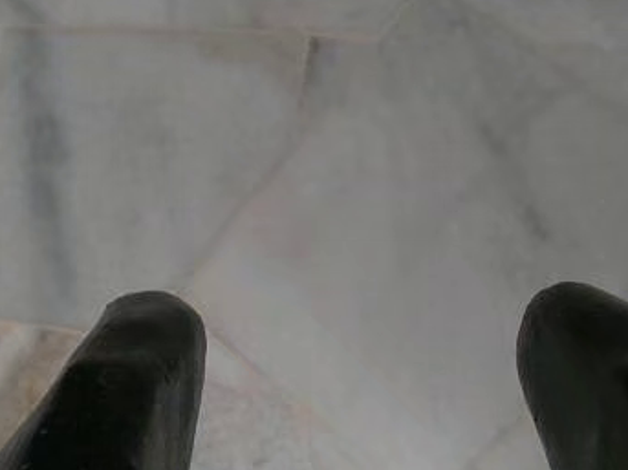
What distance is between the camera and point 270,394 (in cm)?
68.7

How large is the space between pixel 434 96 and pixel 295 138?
13.4cm

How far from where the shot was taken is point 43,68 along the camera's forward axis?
31.84 inches

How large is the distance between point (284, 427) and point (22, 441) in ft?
2.088

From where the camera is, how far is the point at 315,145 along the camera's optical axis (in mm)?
708

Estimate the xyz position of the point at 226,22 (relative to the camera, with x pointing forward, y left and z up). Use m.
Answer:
(0.751, 0.087, 0.207)

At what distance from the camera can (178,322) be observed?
0.294 ft

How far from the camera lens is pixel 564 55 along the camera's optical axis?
2.189 feet

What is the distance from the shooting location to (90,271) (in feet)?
2.483

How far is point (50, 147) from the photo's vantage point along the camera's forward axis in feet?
2.599

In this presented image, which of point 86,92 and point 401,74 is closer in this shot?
point 401,74

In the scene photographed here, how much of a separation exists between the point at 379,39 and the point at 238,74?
0.459 feet

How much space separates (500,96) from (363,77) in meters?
0.126

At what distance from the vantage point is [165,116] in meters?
0.755

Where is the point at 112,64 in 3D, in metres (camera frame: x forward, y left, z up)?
(0.784, 0.208, 0.174)

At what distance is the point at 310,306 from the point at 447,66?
0.826 ft

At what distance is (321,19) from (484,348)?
0.343m

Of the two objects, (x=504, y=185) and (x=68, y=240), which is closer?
(x=504, y=185)

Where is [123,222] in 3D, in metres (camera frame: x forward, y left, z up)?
(0.752, 0.191, 0.011)

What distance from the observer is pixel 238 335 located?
0.702m

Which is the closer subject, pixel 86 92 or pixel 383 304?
pixel 383 304
